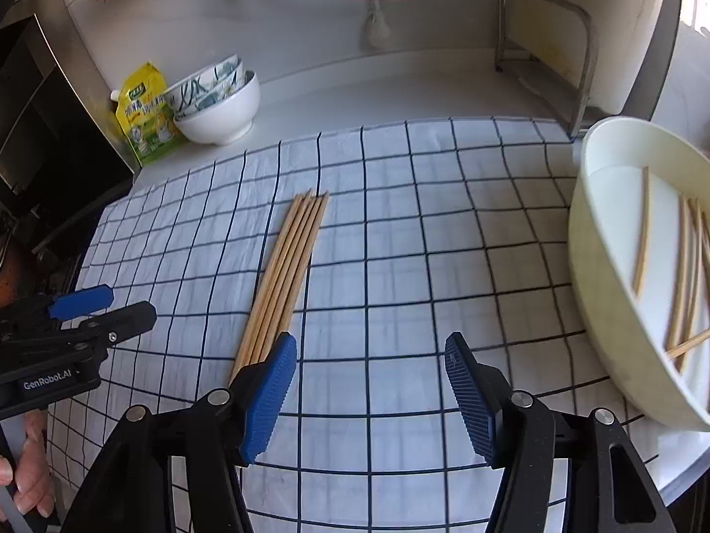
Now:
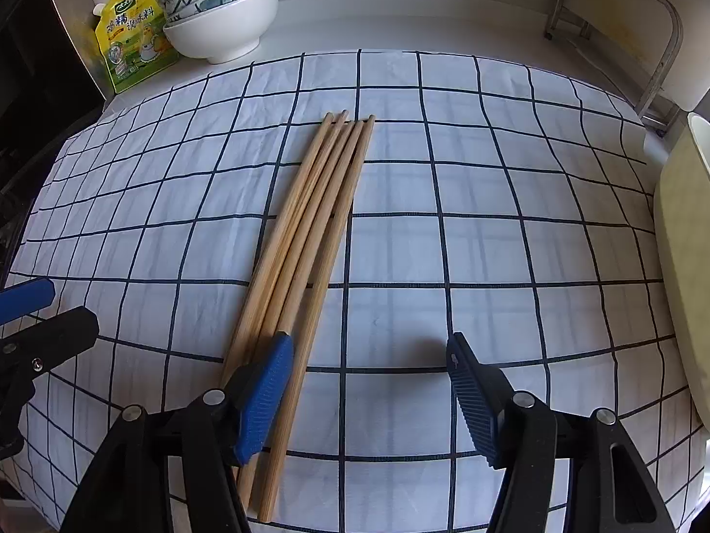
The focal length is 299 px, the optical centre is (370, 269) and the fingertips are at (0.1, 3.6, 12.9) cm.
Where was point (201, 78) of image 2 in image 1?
[209, 164]
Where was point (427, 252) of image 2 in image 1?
[354, 287]
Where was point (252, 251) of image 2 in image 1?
[251, 295]
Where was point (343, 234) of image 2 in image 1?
[304, 279]
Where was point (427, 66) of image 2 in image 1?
[368, 141]
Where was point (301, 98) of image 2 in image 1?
[280, 181]
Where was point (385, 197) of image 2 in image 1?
[331, 252]
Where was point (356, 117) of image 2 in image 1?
[317, 193]
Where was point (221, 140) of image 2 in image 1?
[228, 217]
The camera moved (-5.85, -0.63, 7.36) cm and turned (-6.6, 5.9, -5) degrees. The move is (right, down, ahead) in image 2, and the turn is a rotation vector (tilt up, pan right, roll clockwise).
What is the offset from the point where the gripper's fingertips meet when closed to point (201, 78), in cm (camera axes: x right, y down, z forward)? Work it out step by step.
Match in image 1: (209, 164)
Lens distortion: too large to triangulate
Estimated depth ≈ 19.3 cm
Right of the camera ≈ -15.0 cm
Down from the camera ≈ -16.9 cm
From the fingertips = (right, down, depth) - fingertips = (-15.0, -16.9, 19.3) - (0.1, 3.6, 12.9) = (-15.1, -20.5, 6.4) cm
Between the fingers? no
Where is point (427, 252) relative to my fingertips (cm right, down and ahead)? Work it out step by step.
Match in image 1: (354, 287)
Lens distortion: small
Without the rotation = (354, 287) rotated by (6.6, -5.9, 5) degrees = (323, 250)
Parallax in x = 323 - 427 = -104 px
Pixels from centre = 323 - 370 = -47 px
Depth = (focal length × move right - pixels from centre × move ahead) / parallax = (299 × (-5.85) - (-47) × 7.36) / (-104) = (-1749.15 - (-345.92)) / (-104) = -1403.23 / (-104) = 13.5 cm
Right of the camera = (x - centre x) × depth / focal length = (427 - 370) × 13.5 / 299 = 2.6 cm
Down from the camera = (y - centre y) × depth / focal length = (252 - 269) × 13.5 / 299 = -0.8 cm
From the fingertips = (right, down, depth) - fingertips = (2.6, -0.8, 13.5) - (0.1, 3.6, 12.9) = (2.5, -4.4, 0.6) cm
Between the fingers? no
